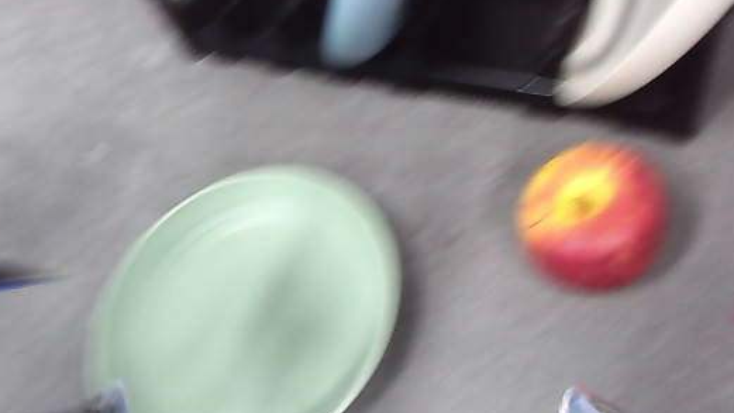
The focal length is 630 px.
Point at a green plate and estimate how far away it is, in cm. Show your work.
Position in the image: (245, 319)
Edges: (124, 383), (398, 247)
Size in the image = √((398 − 124)² + (383 − 247)²) = 306 px
Real size ≈ 20.3 cm
Distance = focal length × real size / size in the image = 630 × 20.3 / 306 = 41.8 cm
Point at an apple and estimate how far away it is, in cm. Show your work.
Position in the image: (592, 216)
Edges: (583, 289), (600, 142)
Size in the image = √((600 − 583)² + (289 − 142)²) = 148 px
Real size ≈ 7.5 cm
Distance = focal length × real size / size in the image = 630 × 7.5 / 148 = 31.9 cm
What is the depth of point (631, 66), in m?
0.300
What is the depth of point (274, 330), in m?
0.409
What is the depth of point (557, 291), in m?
0.364
